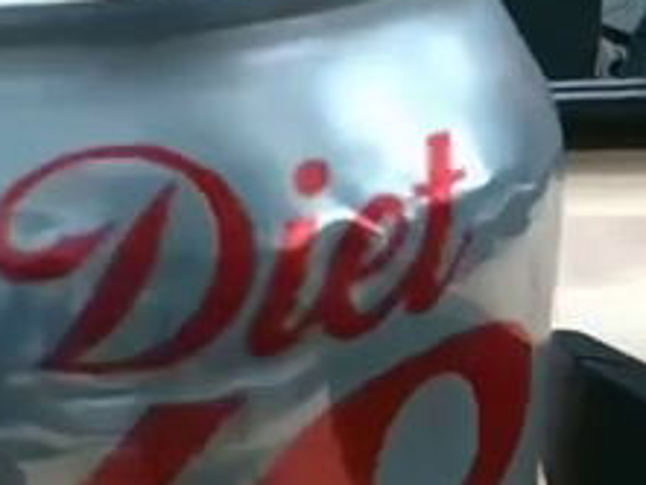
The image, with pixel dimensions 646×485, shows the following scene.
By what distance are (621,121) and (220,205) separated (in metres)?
0.308

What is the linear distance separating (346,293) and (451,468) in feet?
0.067

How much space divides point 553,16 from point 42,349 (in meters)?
2.560

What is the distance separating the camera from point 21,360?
6.7 centimetres

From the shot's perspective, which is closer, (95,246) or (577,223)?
(95,246)

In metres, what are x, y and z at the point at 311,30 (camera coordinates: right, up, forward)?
(-0.001, 0.015, 0.070)

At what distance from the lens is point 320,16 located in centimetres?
7.1

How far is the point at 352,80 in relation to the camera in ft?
0.233

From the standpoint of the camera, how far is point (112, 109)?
0.215 ft

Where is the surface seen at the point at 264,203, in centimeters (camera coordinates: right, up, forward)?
(-0.4, 0.3, 6.8)

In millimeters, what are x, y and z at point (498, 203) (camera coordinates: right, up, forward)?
(13, 3, 77)

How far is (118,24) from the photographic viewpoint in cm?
6.5

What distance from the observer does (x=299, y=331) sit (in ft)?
0.232

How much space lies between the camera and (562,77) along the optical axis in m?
2.599

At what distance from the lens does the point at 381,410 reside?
0.076 metres

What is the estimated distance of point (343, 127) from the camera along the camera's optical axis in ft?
0.230

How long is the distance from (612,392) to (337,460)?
0.041 metres

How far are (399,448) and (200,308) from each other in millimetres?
21

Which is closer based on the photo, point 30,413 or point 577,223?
point 30,413
